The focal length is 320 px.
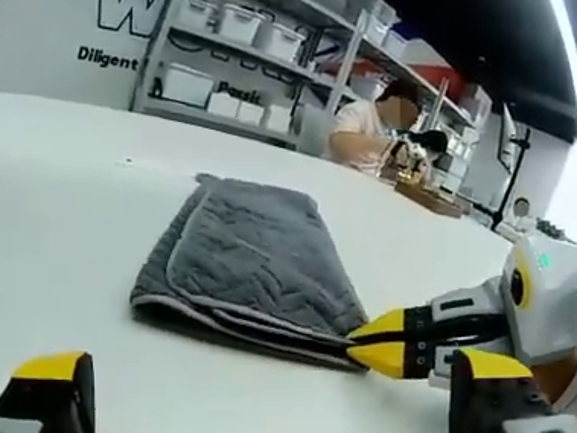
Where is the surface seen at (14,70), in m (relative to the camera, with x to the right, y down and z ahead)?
(-2.075, -1.123, 1.598)

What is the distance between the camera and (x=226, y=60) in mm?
2615

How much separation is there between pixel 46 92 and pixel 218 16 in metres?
1.488

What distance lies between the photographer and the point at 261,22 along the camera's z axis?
2.003 m

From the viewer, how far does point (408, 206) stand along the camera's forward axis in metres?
1.141

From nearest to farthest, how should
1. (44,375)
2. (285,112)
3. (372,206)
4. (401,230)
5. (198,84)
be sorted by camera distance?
(44,375) < (401,230) < (372,206) < (198,84) < (285,112)

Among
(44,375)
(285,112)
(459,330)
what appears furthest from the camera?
(285,112)

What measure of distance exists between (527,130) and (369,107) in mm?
1269

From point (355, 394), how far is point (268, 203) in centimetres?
29.8

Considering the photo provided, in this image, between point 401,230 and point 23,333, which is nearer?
point 23,333

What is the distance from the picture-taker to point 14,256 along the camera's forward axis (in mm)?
186

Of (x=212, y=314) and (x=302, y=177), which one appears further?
(x=302, y=177)

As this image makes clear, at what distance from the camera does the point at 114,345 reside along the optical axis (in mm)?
168

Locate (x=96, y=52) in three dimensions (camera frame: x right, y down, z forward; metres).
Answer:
(-1.511, -1.314, 1.994)

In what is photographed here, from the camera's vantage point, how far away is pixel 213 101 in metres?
2.319

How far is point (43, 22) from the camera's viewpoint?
1583 mm

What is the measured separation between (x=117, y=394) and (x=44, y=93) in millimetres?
2731

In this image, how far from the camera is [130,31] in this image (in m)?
2.069

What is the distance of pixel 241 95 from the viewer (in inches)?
112.47

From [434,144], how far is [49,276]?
2254 mm

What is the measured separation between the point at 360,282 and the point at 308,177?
1.838ft

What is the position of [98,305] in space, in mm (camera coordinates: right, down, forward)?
(-132, 63, 191)

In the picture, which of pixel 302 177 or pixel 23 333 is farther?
pixel 302 177
